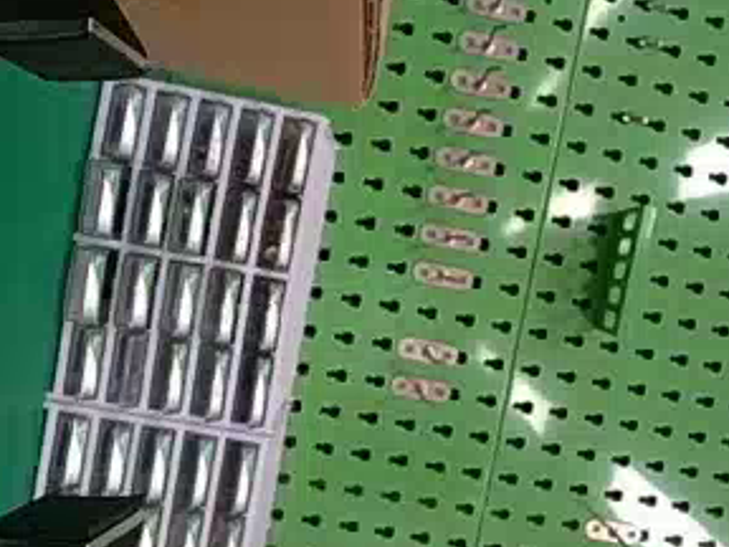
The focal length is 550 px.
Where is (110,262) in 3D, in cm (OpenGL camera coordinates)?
(-25.0, 1.1, -56.6)

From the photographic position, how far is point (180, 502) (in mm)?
567

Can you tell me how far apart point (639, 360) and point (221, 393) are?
52.4cm

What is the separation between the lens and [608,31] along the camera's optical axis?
0.694 meters

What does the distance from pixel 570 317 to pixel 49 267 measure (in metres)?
0.589

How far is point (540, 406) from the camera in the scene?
69.9 centimetres

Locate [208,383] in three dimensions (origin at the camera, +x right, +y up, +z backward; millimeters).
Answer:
(-156, -112, -566)

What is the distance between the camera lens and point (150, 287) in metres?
0.560

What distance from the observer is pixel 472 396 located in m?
0.703

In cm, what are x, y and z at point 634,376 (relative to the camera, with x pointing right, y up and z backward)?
(35.9, -13.7, -69.2)

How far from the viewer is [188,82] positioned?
69.8cm

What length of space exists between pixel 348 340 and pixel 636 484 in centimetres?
43.5

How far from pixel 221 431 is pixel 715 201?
675 millimetres

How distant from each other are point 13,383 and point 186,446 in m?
0.163

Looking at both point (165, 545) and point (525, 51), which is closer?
point (165, 545)

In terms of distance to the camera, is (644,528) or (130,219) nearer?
(130,219)

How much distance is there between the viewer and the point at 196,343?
563 millimetres

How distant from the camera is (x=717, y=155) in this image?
0.689m

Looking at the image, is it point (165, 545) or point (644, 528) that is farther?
point (644, 528)

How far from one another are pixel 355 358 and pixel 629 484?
1.332ft

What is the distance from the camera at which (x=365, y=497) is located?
0.710 meters
